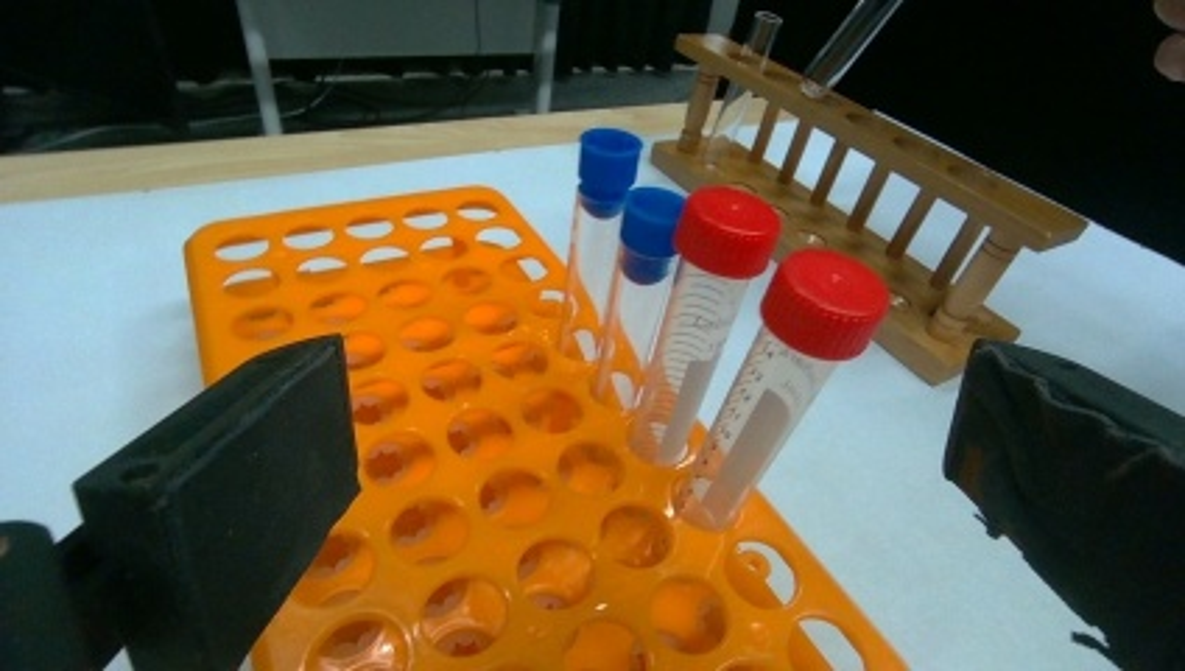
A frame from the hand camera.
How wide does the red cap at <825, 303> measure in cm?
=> 2.0 centimetres
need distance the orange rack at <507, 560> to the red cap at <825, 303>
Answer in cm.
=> 9.1 centimetres
